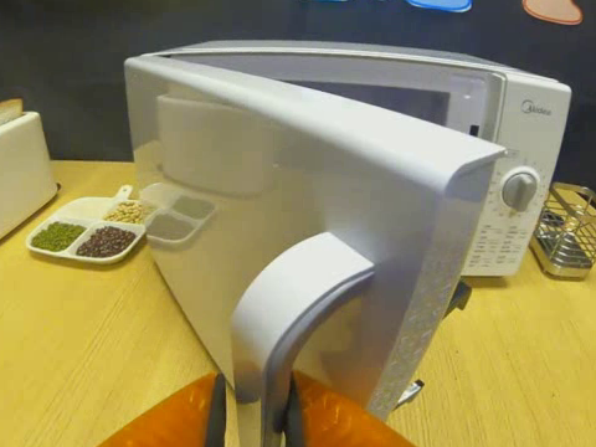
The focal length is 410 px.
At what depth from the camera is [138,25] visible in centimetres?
68.5

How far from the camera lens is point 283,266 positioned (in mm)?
122

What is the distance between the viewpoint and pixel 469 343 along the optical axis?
1.095 ft

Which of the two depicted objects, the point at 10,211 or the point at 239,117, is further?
the point at 10,211

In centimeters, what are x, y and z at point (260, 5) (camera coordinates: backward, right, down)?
(-67.4, -6.2, -47.9)

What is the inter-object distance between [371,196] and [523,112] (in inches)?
11.12

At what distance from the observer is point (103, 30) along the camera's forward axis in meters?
0.68

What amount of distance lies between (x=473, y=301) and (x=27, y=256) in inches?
20.56

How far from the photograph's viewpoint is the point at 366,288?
118 millimetres

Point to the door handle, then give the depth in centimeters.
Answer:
[291,313], 11.1 centimeters

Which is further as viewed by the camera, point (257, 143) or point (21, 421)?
point (21, 421)

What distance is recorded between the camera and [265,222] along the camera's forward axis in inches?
6.43

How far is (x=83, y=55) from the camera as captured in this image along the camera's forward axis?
70.3cm

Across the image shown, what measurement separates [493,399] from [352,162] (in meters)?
0.29

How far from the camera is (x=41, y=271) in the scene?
0.41 meters

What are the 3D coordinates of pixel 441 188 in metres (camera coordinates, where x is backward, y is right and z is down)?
(-0.092, 0.034, -0.009)

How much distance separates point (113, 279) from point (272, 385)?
1.137ft

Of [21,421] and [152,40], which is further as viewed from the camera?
[152,40]
